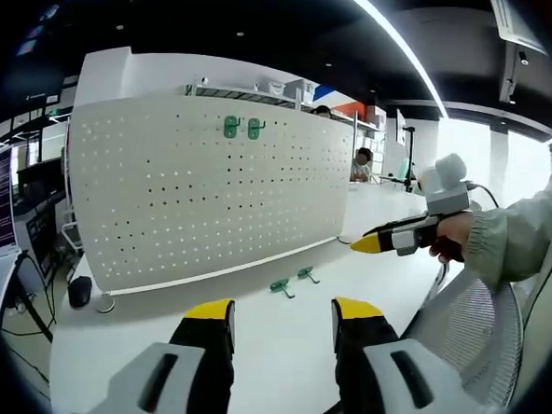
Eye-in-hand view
(1) Is the camera closer to the white pegboard at (213, 194) than to the point at (346, 97)? (yes/no)
Solution: Yes
(2) Now find how far the white pegboard at (213, 194) is from the white table at (287, 353). Answer in cm. Roughly is fine.
Solution: I get 31 cm.
(3) Is the point at (423, 219) nearer the camera than the point at (305, 167) is? (yes/no)
Solution: Yes
(4) How much distance separates the camera from the white table at (287, 353) (cm)? Roughly is fine.
Solution: 23 cm or so.
(5) distance camera the point at (153, 117)
Answer in cm. Roughly is fine.
Solution: I'd estimate 26 cm.
(6) What distance is the point at (219, 90) from the camera at (cm)? Roughly is fine.
Solution: Estimated at 210 cm.
(7) What's the depth to the point at (116, 169) (cm)? Roughly is fine.
Solution: That's 25 cm.
